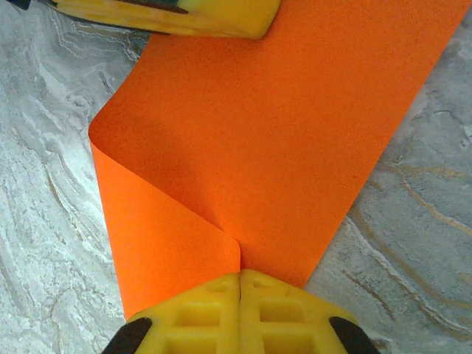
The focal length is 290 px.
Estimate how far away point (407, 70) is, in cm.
7.8
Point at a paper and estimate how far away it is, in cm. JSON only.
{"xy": [233, 145], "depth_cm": 9.7}
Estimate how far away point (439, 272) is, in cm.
7.6
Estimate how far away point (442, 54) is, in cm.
7.8
